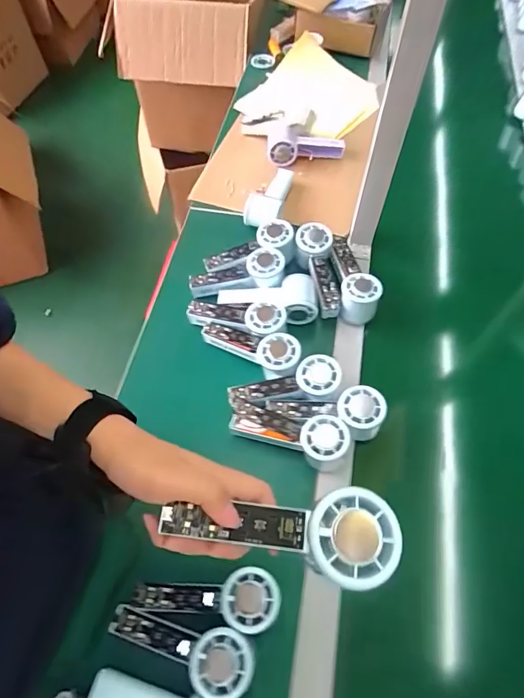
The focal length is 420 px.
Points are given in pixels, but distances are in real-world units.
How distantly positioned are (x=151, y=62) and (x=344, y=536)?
1.207 metres

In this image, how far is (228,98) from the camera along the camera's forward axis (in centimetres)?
110.6

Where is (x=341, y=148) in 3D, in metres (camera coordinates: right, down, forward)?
(0.154, -0.389, 0.819)

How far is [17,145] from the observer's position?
5.150 ft

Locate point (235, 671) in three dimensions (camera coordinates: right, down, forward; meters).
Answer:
(-0.025, 0.305, 0.399)

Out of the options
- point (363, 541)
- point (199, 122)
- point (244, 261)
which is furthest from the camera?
point (199, 122)

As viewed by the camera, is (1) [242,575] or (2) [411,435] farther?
(2) [411,435]

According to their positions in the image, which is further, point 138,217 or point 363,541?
point 138,217

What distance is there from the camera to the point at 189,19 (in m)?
1.015

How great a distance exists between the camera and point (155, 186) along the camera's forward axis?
149.6 centimetres

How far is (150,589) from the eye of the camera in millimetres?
455

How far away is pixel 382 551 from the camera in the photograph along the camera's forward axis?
10.32 inches

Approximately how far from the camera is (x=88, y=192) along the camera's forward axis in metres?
1.824

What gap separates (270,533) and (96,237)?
6.024 feet

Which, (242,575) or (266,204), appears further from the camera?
(266,204)

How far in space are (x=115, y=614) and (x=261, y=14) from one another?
1.363 m

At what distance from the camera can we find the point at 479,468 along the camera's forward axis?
96.9 centimetres

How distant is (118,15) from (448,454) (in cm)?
134.8

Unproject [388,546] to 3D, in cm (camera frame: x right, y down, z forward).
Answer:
(7.9, 12.3, 26.3)

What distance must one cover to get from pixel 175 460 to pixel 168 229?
5.366 ft

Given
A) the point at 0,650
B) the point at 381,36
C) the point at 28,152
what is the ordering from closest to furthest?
the point at 0,650 → the point at 381,36 → the point at 28,152

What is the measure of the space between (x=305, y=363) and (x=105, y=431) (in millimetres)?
317

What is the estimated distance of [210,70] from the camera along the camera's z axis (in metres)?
1.052
